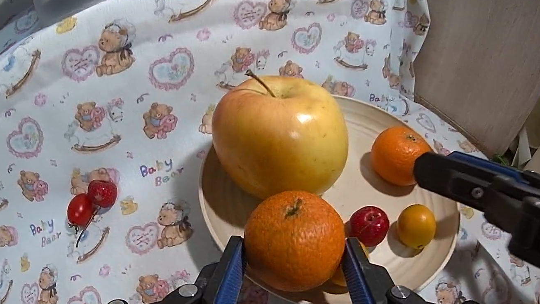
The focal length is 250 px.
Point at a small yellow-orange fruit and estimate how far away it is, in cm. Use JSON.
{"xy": [416, 226], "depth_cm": 15.0}
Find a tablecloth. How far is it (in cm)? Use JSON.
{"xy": [219, 26], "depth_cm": 16.2}
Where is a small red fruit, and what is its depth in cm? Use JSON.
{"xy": [369, 226], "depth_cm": 15.3}
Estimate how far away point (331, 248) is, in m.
0.10
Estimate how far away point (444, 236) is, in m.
0.15
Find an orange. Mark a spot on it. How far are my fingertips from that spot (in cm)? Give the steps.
Where the fingertips would meet: at (290, 243), depth ≈ 13.1 cm
Orange: at (295, 240), depth ≈ 10.0 cm
Forward = object depth - fingertip depth = 10.0 - 13.1 = -3.1 cm
Right of the fingertips ≈ 0.2 cm
Down from the fingertips ≈ -0.9 cm
Total distance = sqrt(forward^2 + right^2 + down^2) = sqrt((-3.1)^2 + 0.2^2 + (-0.9)^2) = 3.2 cm
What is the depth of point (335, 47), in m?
0.24
